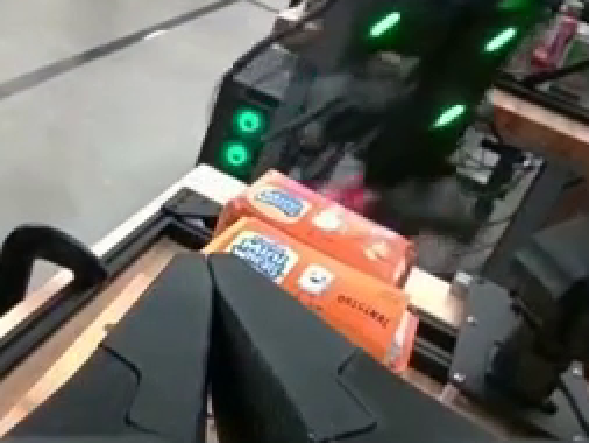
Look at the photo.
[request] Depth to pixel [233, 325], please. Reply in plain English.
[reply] The camera sees pixel [233, 325] at a depth of 8.5 centimeters.
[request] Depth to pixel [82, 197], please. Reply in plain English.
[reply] The camera sees pixel [82, 197] at a depth of 229.0 centimeters.
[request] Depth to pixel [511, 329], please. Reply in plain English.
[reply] The camera sees pixel [511, 329] at a depth of 77.0 centimeters.
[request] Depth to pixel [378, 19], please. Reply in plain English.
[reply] The camera sees pixel [378, 19] at a depth of 48.4 centimeters.
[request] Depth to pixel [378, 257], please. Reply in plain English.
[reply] The camera sees pixel [378, 257] at a depth of 29.5 centimeters.
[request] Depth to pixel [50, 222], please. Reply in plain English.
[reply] The camera sees pixel [50, 222] at a depth of 212.1 centimeters.
